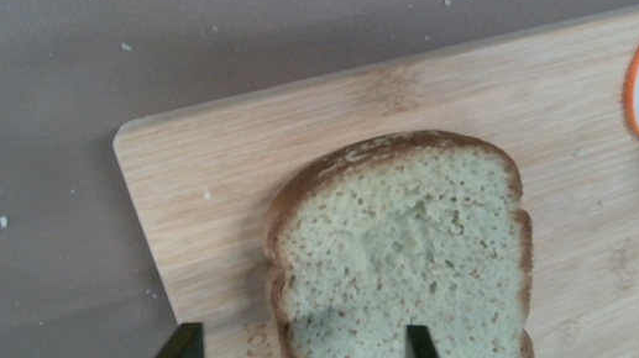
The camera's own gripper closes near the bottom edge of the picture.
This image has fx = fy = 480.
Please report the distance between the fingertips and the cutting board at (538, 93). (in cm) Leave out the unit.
13.5

